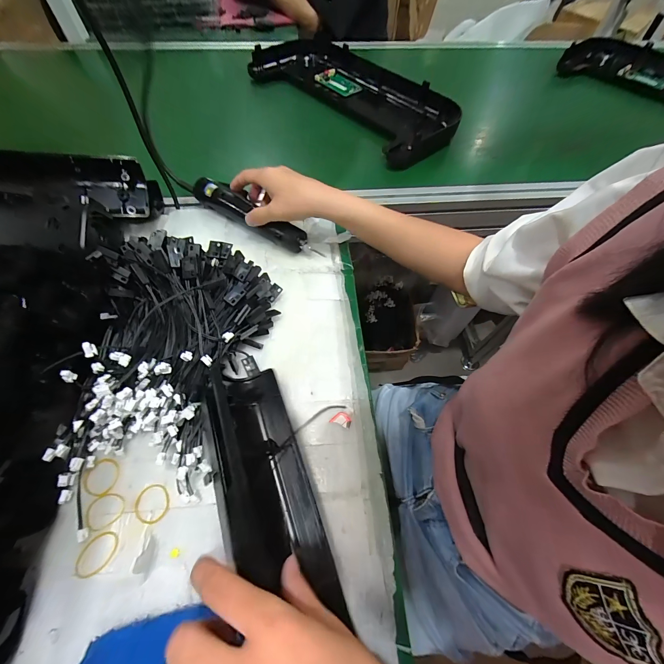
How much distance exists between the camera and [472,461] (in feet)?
0.984

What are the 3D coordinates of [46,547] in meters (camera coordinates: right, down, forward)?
(-0.239, 0.180, 0.248)

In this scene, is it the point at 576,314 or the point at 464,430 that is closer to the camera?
the point at 576,314

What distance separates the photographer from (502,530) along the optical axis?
10.18 inches

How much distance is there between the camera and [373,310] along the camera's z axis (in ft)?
3.565

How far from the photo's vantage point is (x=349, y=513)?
27.0cm

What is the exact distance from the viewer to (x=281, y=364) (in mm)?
337

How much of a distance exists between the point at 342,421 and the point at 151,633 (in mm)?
215

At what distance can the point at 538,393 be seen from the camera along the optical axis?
22.1 centimetres

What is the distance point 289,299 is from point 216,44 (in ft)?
2.754

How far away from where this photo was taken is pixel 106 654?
0.209m

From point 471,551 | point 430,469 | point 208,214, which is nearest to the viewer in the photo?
point 471,551

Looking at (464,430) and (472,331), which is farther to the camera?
(472,331)

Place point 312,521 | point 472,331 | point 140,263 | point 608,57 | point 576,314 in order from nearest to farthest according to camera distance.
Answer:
1. point 576,314
2. point 312,521
3. point 140,263
4. point 608,57
5. point 472,331

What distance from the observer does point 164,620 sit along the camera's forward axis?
0.741 feet

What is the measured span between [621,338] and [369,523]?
237mm

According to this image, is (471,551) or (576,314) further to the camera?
(471,551)

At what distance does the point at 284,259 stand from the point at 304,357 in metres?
0.150

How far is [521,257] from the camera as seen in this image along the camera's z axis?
0.272 metres

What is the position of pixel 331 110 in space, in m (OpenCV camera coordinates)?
(-0.001, -0.474, 0.634)

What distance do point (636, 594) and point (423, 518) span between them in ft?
0.829

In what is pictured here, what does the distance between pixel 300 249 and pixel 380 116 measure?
16.46 inches

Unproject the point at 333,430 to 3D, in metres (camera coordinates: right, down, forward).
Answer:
(0.002, 0.101, 0.303)
